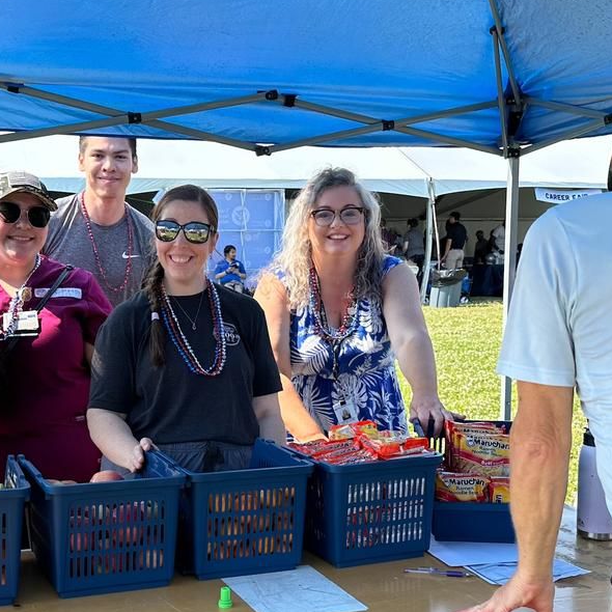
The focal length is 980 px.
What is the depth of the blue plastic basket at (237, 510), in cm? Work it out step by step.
Edges: (257, 441), (257, 574)
Actual size ≈ 28.7 cm
Apparent size = 574 - 441 = 133 px
Depth = focal length × actual size / apparent size = 980 × 28.7 / 133 = 211.5 cm
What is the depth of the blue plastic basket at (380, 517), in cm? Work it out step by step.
Edges: (305, 510), (433, 510)
Actual size ≈ 28.8 cm
Apparent size = 433 - 305 = 128 px
Depth = focal length × actual size / apparent size = 980 × 28.8 / 128 = 220.5 cm
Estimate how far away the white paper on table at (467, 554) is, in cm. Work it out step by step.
Edges: (428, 552), (517, 555)
Actual size ≈ 20.8 cm
Apparent size = √((517 - 428)² + (555 - 552)²) = 89 px
Depth = focal length × actual size / apparent size = 980 × 20.8 / 89 = 229.0 cm
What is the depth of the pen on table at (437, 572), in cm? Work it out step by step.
Edges: (404, 569), (471, 574)
Actual size ≈ 14.8 cm
Apparent size = √((471 - 404)² + (574 - 569)²) = 67 px
Depth = focal length × actual size / apparent size = 980 × 14.8 / 67 = 216.5 cm
